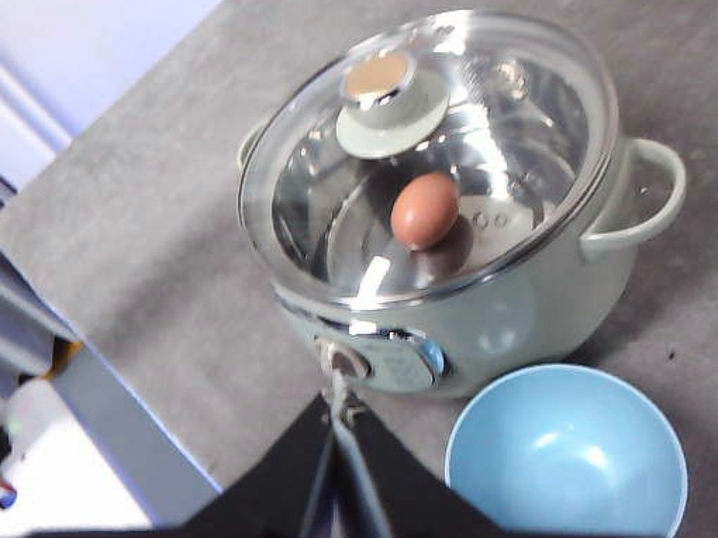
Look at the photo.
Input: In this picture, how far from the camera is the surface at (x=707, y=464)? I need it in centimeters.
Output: Estimated at 36.4 cm.
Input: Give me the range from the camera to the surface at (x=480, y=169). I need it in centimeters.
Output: That's 50.1 cm.
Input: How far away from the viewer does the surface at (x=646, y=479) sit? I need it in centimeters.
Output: 34.5 cm from the camera.
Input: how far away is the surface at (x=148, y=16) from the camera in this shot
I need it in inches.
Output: Roughly 55.0 in.
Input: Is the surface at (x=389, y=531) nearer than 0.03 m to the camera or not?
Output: no
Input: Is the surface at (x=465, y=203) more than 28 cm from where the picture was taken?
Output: yes
